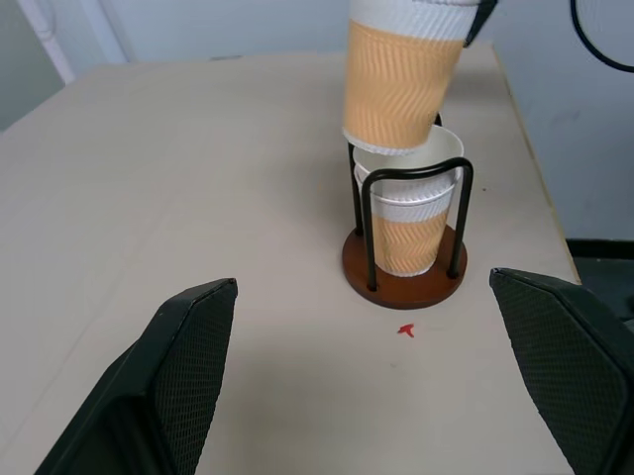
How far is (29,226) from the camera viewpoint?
404 millimetres

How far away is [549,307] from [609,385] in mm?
19

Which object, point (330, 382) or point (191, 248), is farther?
point (191, 248)

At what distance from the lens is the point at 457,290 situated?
297 mm

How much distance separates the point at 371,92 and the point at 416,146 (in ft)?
0.150

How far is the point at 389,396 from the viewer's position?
0.813 ft

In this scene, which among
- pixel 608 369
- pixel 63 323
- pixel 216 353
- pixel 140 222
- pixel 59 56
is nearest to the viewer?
pixel 608 369

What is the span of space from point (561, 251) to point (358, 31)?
23.8 centimetres

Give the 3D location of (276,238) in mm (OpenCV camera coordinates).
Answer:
(-35, 0, 348)

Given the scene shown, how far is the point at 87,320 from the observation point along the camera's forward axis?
31.1 centimetres

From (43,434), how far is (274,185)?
0.272 meters

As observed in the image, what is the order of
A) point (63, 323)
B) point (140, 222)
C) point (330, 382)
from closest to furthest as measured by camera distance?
point (330, 382), point (63, 323), point (140, 222)

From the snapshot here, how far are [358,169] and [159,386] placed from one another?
22.0cm

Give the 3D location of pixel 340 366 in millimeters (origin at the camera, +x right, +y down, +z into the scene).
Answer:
(16, 86, 264)

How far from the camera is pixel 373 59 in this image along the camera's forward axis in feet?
0.666

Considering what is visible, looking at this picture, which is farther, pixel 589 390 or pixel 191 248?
pixel 191 248

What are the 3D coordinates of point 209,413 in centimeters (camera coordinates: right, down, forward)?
(-2.2, 3.6, 8.1)

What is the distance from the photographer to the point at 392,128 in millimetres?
225

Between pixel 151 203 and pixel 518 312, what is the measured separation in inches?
15.24

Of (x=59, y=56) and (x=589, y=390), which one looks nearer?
(x=589, y=390)

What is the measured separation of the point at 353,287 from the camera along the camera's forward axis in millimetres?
305

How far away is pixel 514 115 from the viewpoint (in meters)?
0.449

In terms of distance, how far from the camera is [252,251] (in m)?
0.341
